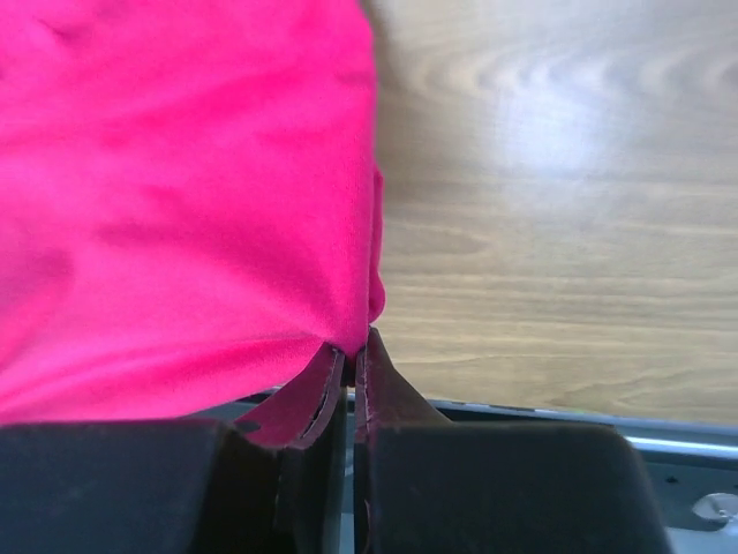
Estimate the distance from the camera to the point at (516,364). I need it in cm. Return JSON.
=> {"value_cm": 26.2}
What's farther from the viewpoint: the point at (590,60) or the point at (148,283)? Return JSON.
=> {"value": "point at (148,283)"}
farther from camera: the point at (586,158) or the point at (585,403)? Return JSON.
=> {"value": "point at (585,403)"}
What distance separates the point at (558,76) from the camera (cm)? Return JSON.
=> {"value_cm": 17.5}
